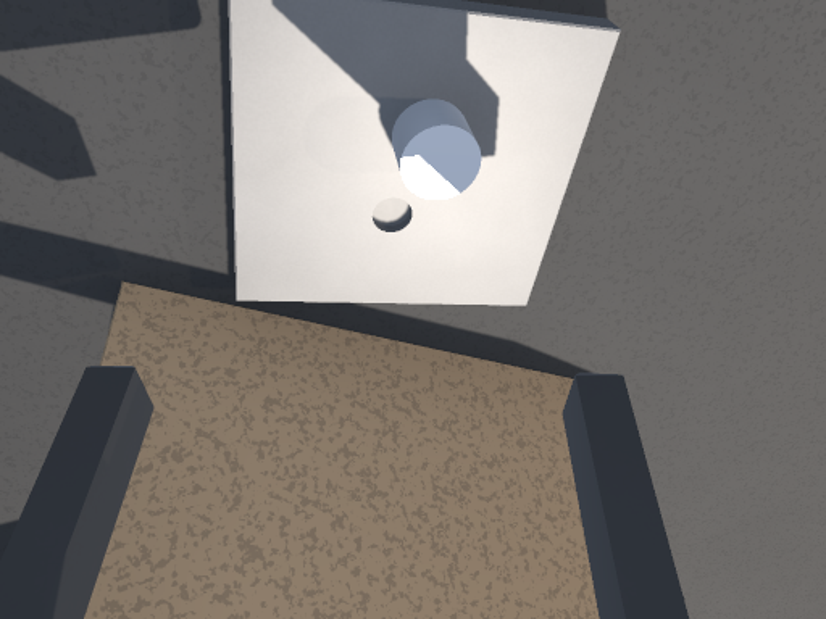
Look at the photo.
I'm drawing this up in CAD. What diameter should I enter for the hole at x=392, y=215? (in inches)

0.4 inches

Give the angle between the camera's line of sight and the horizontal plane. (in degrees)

48 degrees

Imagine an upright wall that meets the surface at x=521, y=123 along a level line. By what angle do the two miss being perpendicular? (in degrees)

0 degrees

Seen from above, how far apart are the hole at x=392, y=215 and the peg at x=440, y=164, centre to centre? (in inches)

1.0 inches

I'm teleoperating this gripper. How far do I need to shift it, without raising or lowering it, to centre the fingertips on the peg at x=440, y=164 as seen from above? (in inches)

1.5 inches

